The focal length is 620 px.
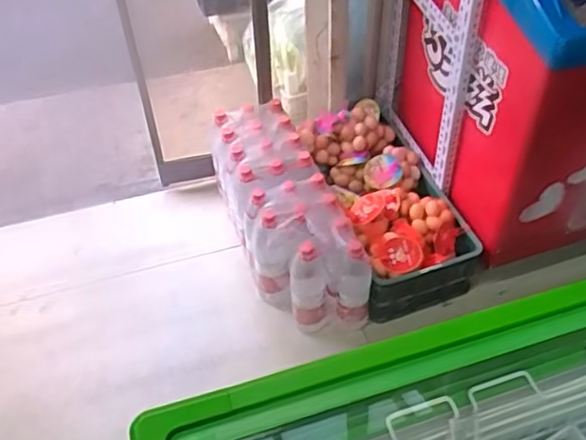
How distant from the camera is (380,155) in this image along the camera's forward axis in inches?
70.06

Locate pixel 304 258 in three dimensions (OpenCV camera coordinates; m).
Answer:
(0.030, 0.091, 1.454)

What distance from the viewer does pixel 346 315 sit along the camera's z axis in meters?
1.61

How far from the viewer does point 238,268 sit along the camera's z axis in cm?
175.7

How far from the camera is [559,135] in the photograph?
1.37 meters

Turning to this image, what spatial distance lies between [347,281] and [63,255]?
871 millimetres

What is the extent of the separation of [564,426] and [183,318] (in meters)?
1.15

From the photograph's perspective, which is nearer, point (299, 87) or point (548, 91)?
point (548, 91)

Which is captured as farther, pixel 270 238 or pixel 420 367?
pixel 270 238

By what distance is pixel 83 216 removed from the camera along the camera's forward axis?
6.482 ft

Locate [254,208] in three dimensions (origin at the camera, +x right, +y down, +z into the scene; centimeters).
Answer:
(-9.6, -3.0, 162.1)

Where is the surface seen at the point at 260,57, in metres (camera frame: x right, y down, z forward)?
(-0.101, -0.531, 2.089)

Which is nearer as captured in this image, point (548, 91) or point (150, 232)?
point (548, 91)

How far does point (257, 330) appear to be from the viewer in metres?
1.71

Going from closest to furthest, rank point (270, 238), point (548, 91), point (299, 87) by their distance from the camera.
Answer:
point (548, 91) → point (270, 238) → point (299, 87)

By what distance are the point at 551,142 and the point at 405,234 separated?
45.3 centimetres

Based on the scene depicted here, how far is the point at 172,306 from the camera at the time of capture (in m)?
1.78

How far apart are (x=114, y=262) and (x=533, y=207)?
1.19 metres

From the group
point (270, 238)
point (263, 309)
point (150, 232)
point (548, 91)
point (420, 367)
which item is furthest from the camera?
point (150, 232)

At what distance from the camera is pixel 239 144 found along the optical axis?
1.71 m

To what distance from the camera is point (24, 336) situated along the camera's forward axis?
1804 millimetres

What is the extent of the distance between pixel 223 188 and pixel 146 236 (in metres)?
0.27

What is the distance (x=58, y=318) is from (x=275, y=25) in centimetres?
118.5
